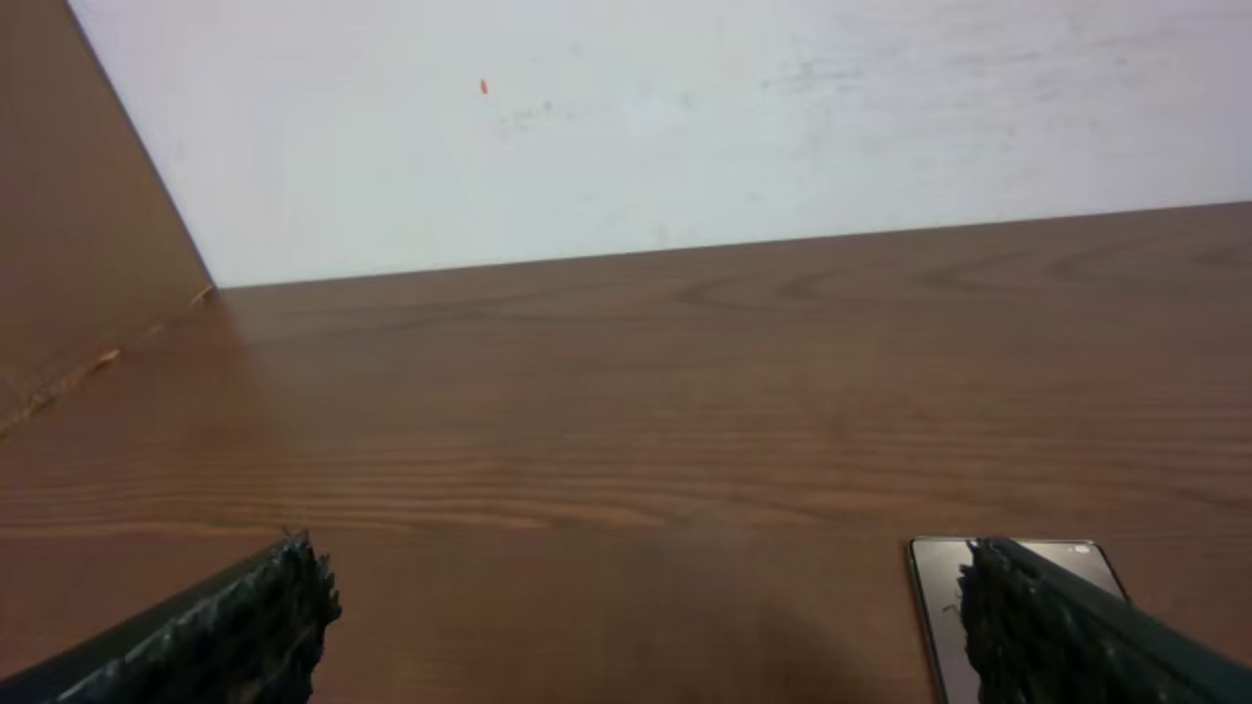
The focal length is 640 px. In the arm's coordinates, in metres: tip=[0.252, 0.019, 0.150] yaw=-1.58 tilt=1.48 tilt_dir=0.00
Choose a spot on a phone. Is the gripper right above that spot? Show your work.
Phone: pixel (936, 554)
Going straight down, the gripper lands: below the image
Gap right in the image ≈ 0.117 m
Gap up in the image ≈ 0.129 m
Image right, in the arm's axes = (cos(yaw), sin(yaw)) = (cos(-1.58), sin(-1.58)) = (-0.009, -1.000)
Image up, in the arm's axes = (-sin(yaw), cos(yaw)) = (1.000, -0.009)
Move = gap right × image right + gap up × image up = 0.117 × (-0.009, -1.000) + 0.129 × (1.000, -0.009) = (0.128, -0.118) m
New position = tip + move = (0.252, 0.019) + (0.128, -0.118) = (0.380, -0.099) m
Length of the move = √(0.128² + (-0.118)²) = 0.174 m
Lined up (within 0.02 m)? 0.174 ≥ 0.02, so no
